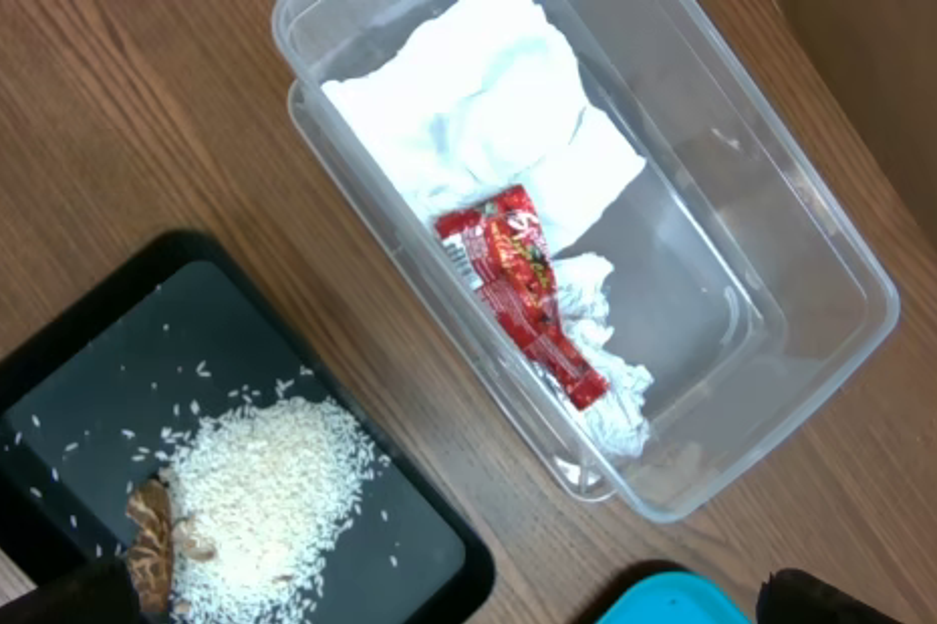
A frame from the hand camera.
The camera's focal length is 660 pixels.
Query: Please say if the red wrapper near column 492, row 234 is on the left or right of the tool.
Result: right
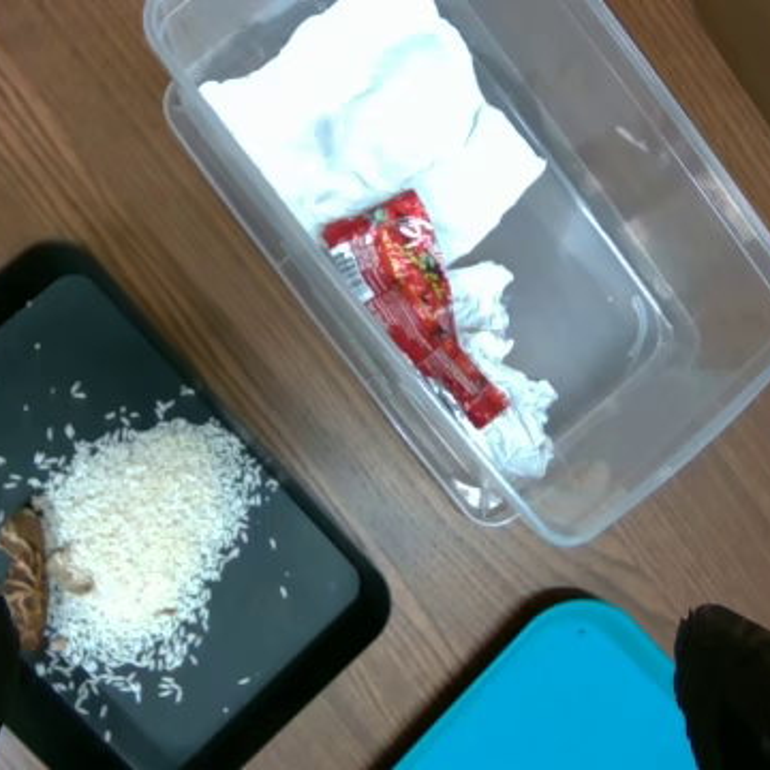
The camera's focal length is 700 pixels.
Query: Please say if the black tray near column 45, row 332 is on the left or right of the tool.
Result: left
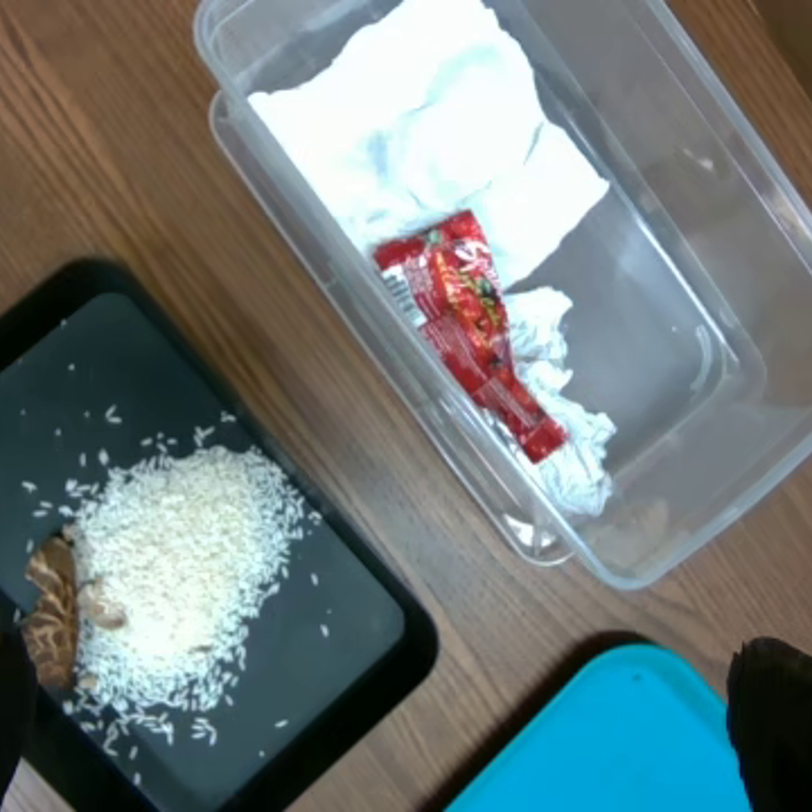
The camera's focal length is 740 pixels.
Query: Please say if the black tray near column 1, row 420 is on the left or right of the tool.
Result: left
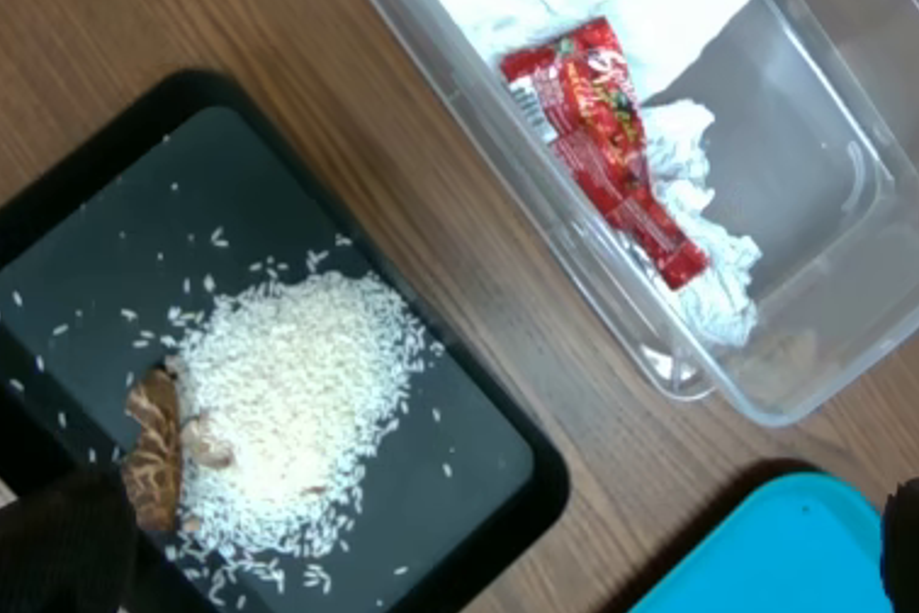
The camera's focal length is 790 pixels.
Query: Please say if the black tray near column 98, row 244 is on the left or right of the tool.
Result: left
